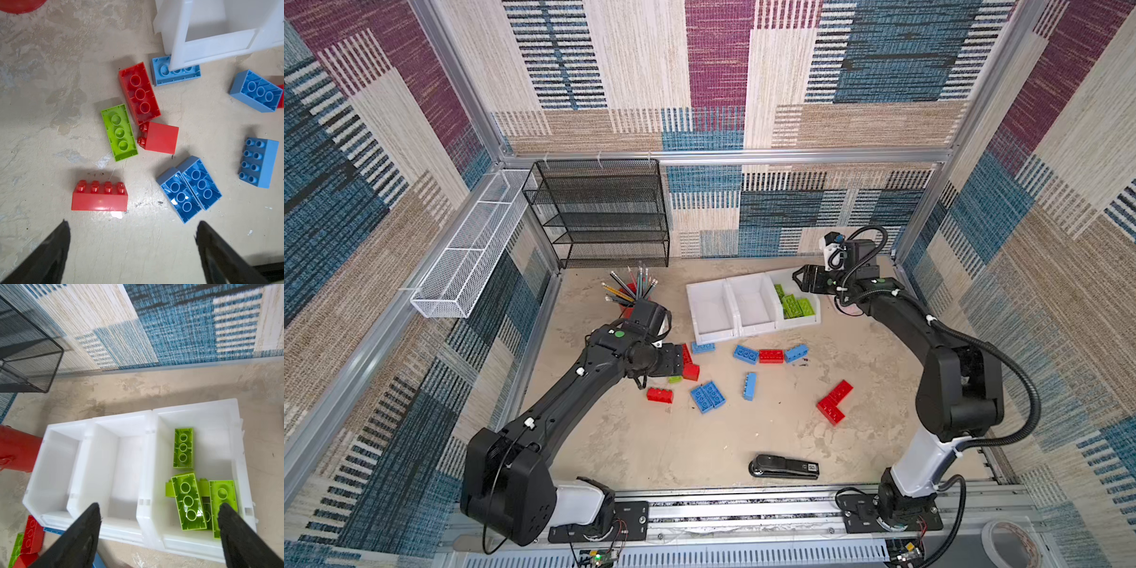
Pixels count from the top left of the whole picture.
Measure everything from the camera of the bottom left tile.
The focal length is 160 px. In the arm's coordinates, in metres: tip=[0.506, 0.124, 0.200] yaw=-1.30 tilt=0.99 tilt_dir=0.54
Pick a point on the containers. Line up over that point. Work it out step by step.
Containers: at (92, 461)
Spot straight below the gripper: (196, 513)
Error right in the picture: about -0.163 m
Error up in the picture: about 0.074 m
Picture right, in the arm's axes = (cos(yaw), sin(yaw)) = (cos(-1.30), sin(-1.30)) = (0.267, -0.964)
Picture up, in the arm's axes = (-sin(yaw), cos(yaw)) = (0.964, 0.267)
Move = error right * picture right + error up * picture up = -0.163 * (0.267, -0.964) + 0.074 * (0.964, 0.267) = (0.028, 0.177) m
Goal = tip + move = (0.506, 0.124) + (0.028, 0.177) = (0.534, 0.301) m
Length of the move = sqrt(0.028^2 + 0.177^2) = 0.179 m
Lined up before the move (within 0.02 m)? 0.179 >= 0.02, so no
